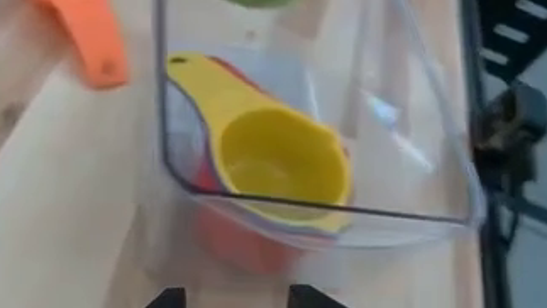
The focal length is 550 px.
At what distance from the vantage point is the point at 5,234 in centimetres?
27.4

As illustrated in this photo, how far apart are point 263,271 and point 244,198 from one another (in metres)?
0.086

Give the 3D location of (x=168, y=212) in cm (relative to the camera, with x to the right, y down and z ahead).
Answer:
(-6.3, 3.5, 32.4)

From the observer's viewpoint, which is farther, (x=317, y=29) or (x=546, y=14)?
(x=546, y=14)

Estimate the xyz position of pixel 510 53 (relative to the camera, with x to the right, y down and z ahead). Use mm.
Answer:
(340, -143, 884)

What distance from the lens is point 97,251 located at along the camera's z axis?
0.290 metres

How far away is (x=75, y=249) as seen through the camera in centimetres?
28.5

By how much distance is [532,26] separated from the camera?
0.850 meters

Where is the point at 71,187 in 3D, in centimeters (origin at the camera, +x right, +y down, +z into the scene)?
(-11.8, 1.9, 30.8)

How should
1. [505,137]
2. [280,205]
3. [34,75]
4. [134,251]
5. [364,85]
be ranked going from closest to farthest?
[280,205], [134,251], [34,75], [505,137], [364,85]

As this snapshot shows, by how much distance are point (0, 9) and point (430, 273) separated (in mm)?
347

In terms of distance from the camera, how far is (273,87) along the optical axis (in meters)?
0.433

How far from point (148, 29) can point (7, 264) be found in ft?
0.724

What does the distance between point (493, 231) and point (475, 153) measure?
0.068 meters

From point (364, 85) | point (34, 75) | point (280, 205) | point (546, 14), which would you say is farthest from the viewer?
point (546, 14)

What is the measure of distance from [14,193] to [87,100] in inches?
3.46

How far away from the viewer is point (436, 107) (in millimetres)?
495

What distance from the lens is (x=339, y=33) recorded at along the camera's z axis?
1.680ft

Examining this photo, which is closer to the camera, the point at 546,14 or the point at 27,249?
the point at 27,249

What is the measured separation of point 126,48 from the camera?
0.399 metres

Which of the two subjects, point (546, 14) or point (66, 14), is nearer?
point (66, 14)

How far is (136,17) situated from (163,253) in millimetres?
204

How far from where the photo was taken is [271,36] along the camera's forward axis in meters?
0.472
